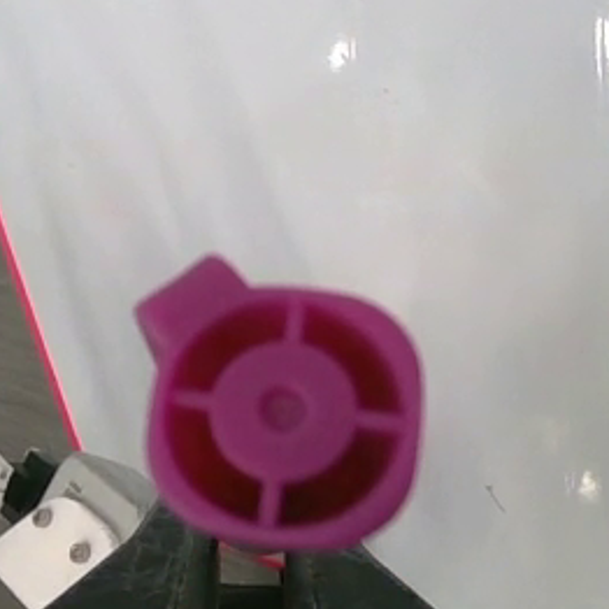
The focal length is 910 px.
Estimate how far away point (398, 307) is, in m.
0.243
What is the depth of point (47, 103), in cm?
29.3
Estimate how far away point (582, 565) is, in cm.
24.4
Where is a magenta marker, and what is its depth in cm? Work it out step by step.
Location: (284, 414)
Edges: (151, 409), (421, 396)
Size in pixels = √((421 - 151)² + (409 - 396)²) = 270 px
True size ≈ 2.1 cm
Depth = focal length · true size / size in pixels = 910 · 2.1 / 270 = 7.1 cm
